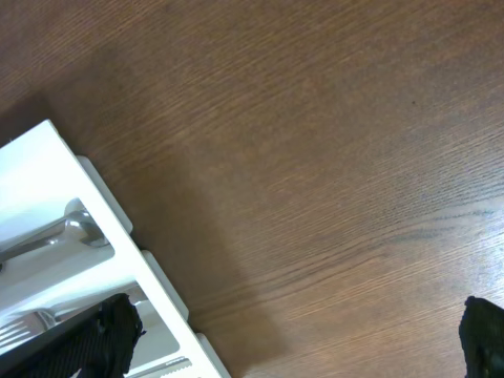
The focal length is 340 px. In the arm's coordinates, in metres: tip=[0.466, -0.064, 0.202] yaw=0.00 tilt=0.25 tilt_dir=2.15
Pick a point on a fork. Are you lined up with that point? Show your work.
Fork: pixel (28, 326)
Where the gripper would land: (331, 175)
Error right in the picture ≈ -0.335 m
Error up in the picture ≈ -0.184 m
Picture right, in the arm's axes = (cos(yaw), sin(yaw)) = (cos(0.00), sin(0.00)) = (1.000, 0.000)
Picture up, in the arm's axes = (-sin(yaw), cos(yaw)) = (0.000, 1.000)
Move = error right * picture right + error up * picture up = -0.335 * (1.000, 0.000) + (-0.184) * (0.000, 1.000) = (-0.335, -0.184) m
Goal = tip + move = (0.466, -0.064) + (-0.335, -0.184) = (0.131, -0.248) m
Distance to move = sqrt((-0.335)^2 + (-0.184)^2) = 0.382 m
Lined up (within 0.02 m)? 0.382 >= 0.02, so no
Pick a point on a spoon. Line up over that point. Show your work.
Spoon: pixel (75, 227)
Where the gripper would land: (331, 175)
Error right in the picture ≈ -0.257 m
Error up in the picture ≈ -0.062 m
Picture right, in the arm's axes = (cos(yaw), sin(yaw)) = (cos(0.00), sin(0.00)) = (1.000, 0.000)
Picture up, in the arm's axes = (-sin(yaw), cos(yaw)) = (0.000, 1.000)
Move = error right * picture right + error up * picture up = -0.257 * (1.000, 0.000) + (-0.062) * (0.000, 1.000) = (-0.257, -0.062) m
Goal = tip + move = (0.466, -0.064) + (-0.257, -0.062) = (0.209, -0.126) m
Distance to move = sqrt((-0.257)^2 + (-0.062)^2) = 0.264 m
Lined up before moving (within 0.02 m)? 0.264 >= 0.02, so no
